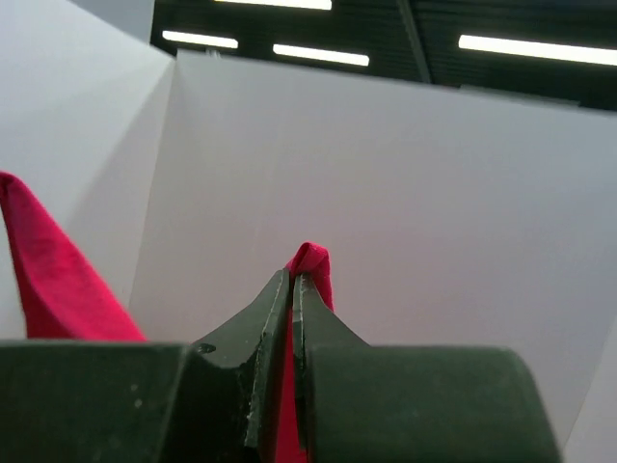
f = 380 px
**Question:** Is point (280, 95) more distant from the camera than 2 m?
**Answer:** no

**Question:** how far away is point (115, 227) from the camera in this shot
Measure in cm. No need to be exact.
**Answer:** I'd say 107 cm.

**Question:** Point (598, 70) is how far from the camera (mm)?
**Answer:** That's 2392 mm.

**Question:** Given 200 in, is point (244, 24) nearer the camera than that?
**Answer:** yes

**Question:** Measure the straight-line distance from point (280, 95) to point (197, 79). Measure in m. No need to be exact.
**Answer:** My estimate is 0.27 m.

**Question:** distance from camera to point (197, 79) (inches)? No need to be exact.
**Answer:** Estimated at 42 in.

